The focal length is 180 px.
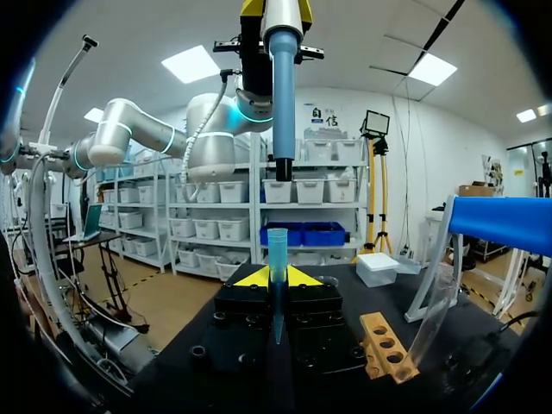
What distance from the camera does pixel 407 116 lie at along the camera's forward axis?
2097 mm

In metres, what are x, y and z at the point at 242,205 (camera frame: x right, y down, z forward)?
(-0.385, 0.042, 1.874)

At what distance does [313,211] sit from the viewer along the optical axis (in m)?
2.320

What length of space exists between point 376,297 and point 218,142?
1.725ft

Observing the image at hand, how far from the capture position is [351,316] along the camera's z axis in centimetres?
32.6

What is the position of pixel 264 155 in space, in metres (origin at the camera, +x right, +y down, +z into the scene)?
(-0.184, -0.549, 2.127)

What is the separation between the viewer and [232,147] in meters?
0.346

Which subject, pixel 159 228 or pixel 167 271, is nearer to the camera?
pixel 167 271

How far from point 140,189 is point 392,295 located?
2878 mm

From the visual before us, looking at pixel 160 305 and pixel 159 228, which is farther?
pixel 159 228

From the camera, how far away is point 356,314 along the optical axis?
1.090ft

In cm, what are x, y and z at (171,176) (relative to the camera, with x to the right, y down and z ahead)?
(-157.3, -36.6, 228.9)

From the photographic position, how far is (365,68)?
165.9cm

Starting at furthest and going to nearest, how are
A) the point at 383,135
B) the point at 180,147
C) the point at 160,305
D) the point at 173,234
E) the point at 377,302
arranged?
the point at 173,234 → the point at 383,135 → the point at 160,305 → the point at 180,147 → the point at 377,302

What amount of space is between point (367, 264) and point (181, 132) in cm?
75.4

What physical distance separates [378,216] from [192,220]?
2.361m

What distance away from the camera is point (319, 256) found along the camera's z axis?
199.4 cm

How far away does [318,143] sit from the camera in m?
1.774

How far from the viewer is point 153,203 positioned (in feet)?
6.519

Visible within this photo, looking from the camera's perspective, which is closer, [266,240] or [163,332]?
[163,332]

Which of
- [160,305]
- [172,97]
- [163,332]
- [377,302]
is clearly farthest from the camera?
[172,97]

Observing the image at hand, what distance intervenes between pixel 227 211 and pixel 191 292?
1172 mm

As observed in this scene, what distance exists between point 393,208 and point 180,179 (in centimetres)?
302.3
